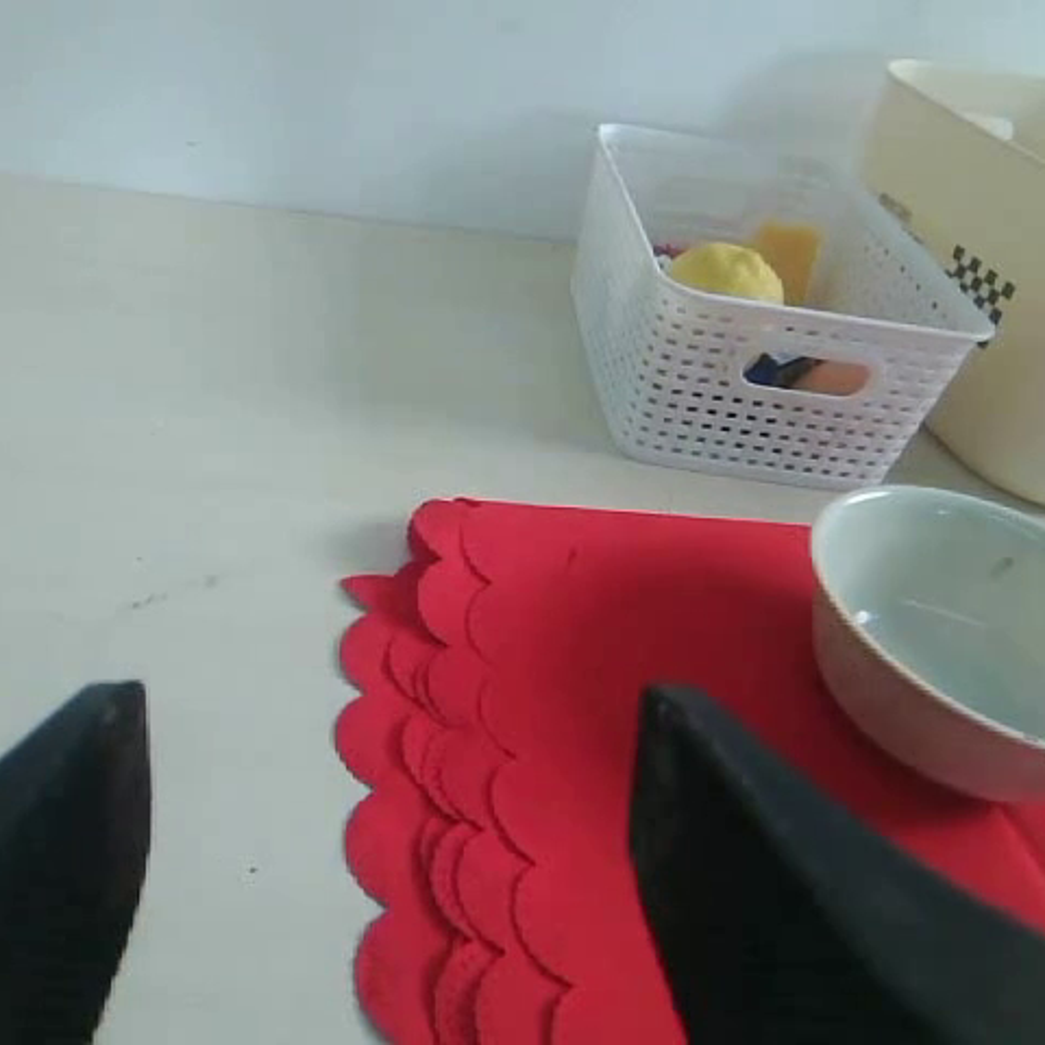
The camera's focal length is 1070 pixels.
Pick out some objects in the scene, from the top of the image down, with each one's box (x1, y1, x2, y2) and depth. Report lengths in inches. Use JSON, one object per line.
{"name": "white plastic basket", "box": [573, 126, 993, 488], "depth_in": 18.0}
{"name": "orange sponge", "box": [751, 222, 821, 305], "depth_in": 22.3}
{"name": "yellow toy", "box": [668, 242, 786, 305], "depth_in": 17.6}

